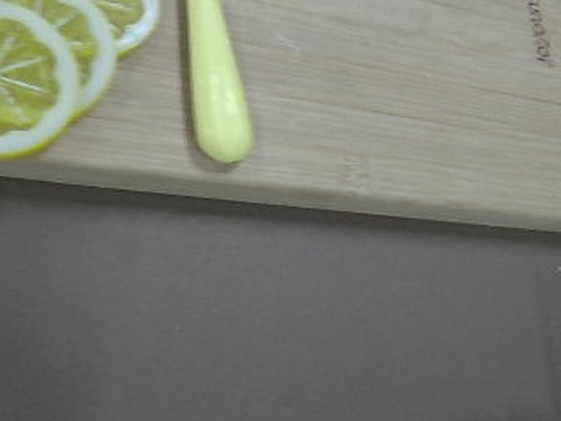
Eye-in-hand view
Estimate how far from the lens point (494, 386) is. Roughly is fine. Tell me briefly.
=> Looks like 33 centimeters.
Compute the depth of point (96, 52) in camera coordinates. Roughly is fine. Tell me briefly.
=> Roughly 28 centimeters from the viewpoint.
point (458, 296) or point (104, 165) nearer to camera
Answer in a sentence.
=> It's point (104, 165).
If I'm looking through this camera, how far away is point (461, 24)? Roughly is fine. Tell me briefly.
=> Estimated at 38 centimeters.
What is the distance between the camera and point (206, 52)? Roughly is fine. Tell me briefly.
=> 30 centimeters from the camera.
